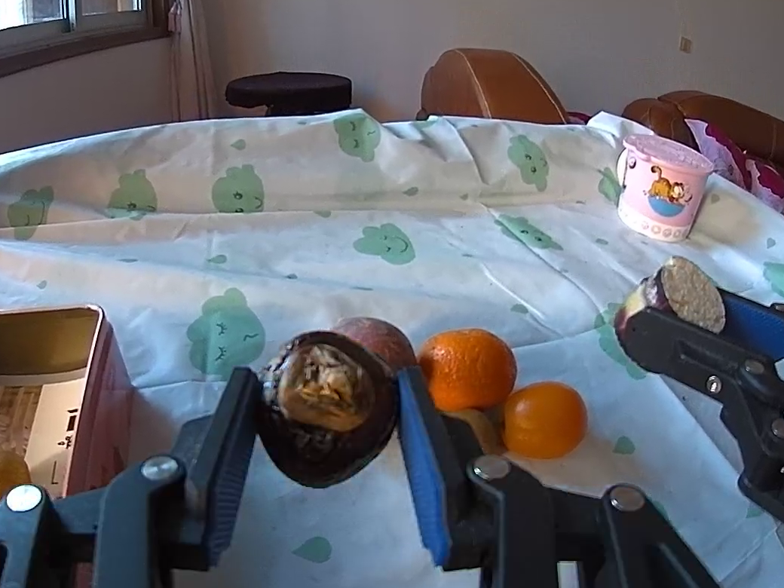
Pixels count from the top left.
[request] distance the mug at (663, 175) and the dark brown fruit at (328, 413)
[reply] 40.8 cm
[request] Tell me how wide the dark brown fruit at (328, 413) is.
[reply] 3.5 cm
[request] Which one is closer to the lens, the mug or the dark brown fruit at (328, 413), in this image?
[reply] the dark brown fruit
